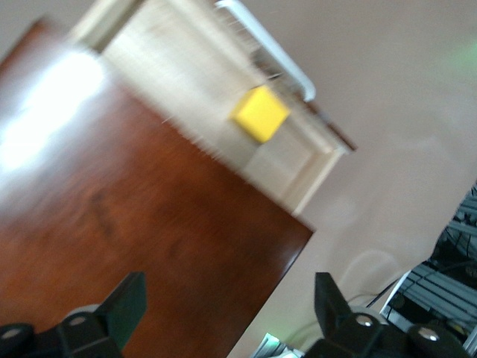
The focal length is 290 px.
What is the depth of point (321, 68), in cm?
55.0
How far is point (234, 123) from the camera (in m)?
0.41
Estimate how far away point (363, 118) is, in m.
0.60
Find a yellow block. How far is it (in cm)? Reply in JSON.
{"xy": [258, 112], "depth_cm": 36.7}
